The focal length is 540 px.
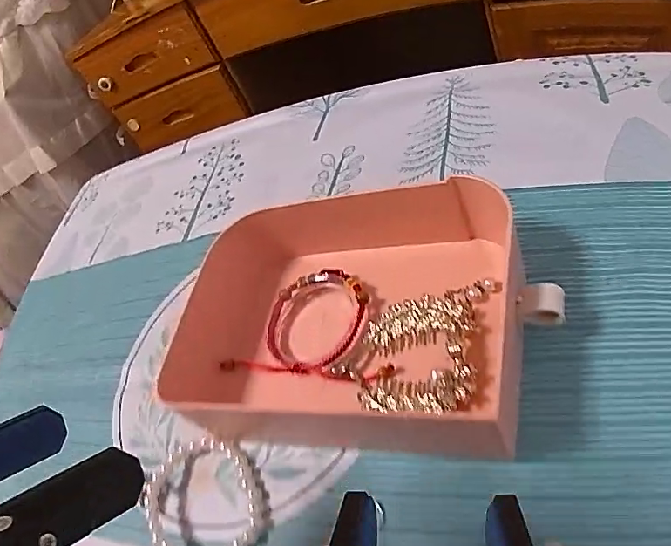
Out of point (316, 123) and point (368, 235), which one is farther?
point (316, 123)

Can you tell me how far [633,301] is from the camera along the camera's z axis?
0.234m

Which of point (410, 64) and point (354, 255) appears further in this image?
point (410, 64)

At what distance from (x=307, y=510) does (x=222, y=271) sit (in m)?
0.151

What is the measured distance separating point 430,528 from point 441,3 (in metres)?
0.812

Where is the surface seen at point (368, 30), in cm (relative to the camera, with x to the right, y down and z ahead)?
(4.0, -42.5, 86.9)

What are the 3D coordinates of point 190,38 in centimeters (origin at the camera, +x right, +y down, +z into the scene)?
(-29.2, -46.2, 95.1)

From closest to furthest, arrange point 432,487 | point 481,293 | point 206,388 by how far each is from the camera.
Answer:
point 432,487
point 481,293
point 206,388

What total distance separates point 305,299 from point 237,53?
0.800 meters

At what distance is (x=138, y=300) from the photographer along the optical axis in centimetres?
40.3

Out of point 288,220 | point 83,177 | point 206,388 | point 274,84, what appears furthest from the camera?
point 83,177

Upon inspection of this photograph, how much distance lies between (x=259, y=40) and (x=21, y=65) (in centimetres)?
60.2

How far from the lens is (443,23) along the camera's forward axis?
0.820 metres

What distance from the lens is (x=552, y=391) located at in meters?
0.225

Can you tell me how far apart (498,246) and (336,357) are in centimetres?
10.8

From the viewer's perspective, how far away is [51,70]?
1.092 m

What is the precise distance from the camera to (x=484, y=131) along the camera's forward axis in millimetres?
361

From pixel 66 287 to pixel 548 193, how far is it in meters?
0.429

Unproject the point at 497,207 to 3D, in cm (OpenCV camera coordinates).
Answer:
(7.9, -3.5, 26.0)

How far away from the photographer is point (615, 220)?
0.271m

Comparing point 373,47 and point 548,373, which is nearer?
point 548,373

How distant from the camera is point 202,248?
405 mm

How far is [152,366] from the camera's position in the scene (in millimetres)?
349
